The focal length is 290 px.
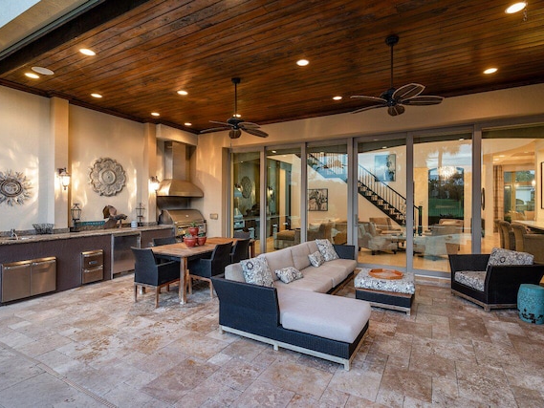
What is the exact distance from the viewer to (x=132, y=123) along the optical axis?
268 inches

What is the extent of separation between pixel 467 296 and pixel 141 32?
5.55m

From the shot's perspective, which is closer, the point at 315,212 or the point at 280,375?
the point at 280,375

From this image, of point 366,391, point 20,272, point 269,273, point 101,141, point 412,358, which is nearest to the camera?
point 366,391

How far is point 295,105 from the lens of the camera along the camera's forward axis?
5816 mm

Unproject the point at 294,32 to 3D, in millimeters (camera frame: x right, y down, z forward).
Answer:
(264, -1931, 3255)

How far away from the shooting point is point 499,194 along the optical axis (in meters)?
4.98

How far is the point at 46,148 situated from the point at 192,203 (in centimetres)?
348

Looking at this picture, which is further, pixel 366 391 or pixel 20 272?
pixel 20 272

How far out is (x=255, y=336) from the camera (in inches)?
120

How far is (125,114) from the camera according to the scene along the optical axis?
6.53m

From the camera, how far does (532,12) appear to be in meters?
2.80

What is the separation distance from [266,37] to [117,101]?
3780 millimetres

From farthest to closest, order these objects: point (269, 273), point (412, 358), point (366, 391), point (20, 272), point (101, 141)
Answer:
point (101, 141) > point (20, 272) > point (269, 273) > point (412, 358) > point (366, 391)

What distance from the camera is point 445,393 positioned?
220 cm

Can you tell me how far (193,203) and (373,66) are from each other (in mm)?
5822

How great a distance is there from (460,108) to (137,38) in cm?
508

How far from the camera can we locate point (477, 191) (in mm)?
5037

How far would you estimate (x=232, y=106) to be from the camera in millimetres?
6028

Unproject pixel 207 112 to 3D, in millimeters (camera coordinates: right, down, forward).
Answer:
(-1373, -1985, 6323)

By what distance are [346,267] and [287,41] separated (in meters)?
3.49

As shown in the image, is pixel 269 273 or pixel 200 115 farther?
pixel 200 115

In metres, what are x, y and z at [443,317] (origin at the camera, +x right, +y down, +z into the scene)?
(2.22, 1.47, 3.66)
